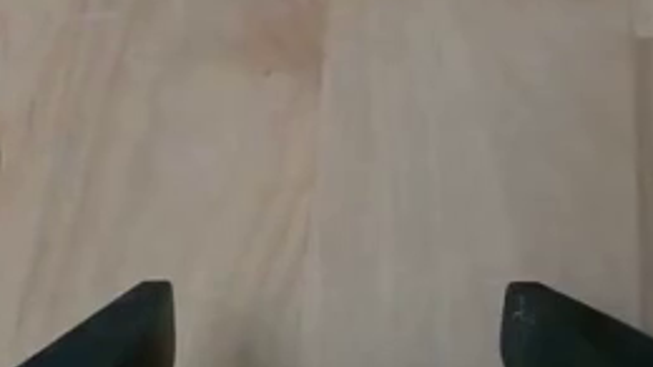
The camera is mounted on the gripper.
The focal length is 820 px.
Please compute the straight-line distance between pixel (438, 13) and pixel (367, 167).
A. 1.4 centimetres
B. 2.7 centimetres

B

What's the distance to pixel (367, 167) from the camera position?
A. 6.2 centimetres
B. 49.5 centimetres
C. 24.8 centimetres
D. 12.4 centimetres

D

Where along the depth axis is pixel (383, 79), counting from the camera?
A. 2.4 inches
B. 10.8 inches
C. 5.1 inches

C

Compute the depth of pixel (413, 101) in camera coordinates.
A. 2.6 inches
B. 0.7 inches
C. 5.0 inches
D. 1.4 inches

C

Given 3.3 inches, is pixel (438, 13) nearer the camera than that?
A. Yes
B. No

B

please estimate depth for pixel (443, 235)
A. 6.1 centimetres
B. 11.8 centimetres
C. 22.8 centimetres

B

